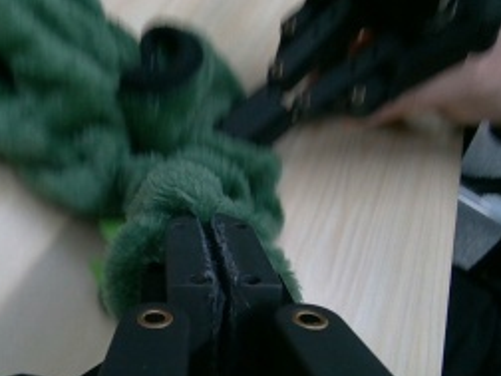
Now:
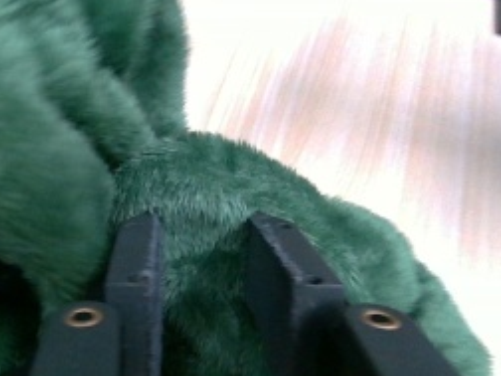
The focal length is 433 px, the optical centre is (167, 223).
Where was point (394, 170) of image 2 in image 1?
hidden
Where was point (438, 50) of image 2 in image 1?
hidden
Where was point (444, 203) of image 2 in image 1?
hidden
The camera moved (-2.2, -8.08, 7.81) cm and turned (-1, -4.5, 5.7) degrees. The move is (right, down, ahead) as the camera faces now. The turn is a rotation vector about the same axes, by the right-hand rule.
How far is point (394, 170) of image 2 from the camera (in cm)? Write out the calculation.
In image 1: hidden, so can't triangulate
Estimated depth ~ 19.6 cm
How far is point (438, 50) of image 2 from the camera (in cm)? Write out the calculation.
In image 1: hidden, so can't triangulate
Estimated depth ~ 24.5 cm
